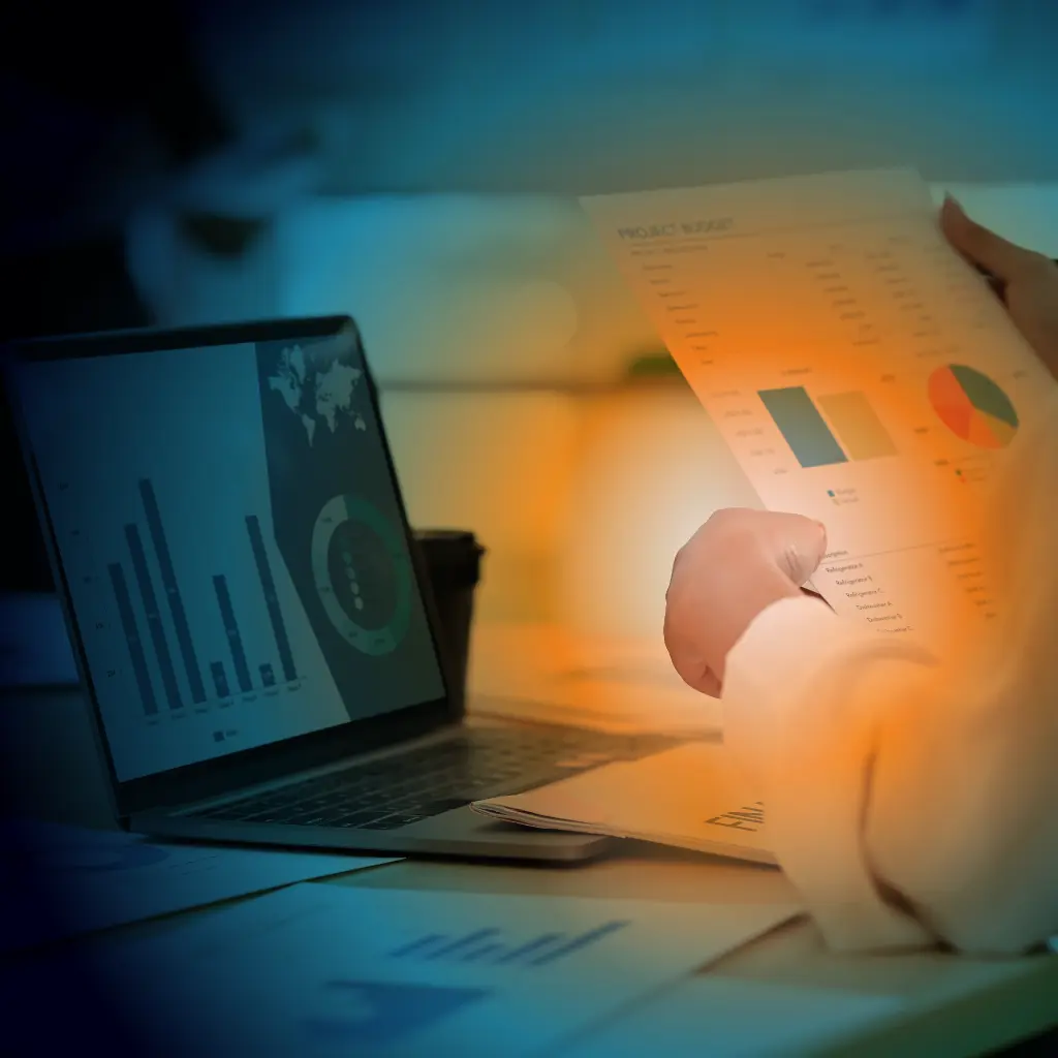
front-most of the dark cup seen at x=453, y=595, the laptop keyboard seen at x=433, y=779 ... the laptop keyboard
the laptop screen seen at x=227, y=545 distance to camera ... 103.5 cm
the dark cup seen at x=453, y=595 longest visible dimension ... 10.3 cm
